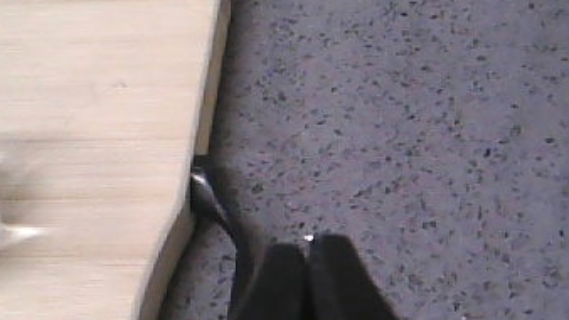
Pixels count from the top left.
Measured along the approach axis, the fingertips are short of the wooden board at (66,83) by 157 millimetres.
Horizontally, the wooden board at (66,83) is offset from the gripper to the left.
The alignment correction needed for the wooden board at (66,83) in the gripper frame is 79 millimetres to the left and 26 millimetres down.
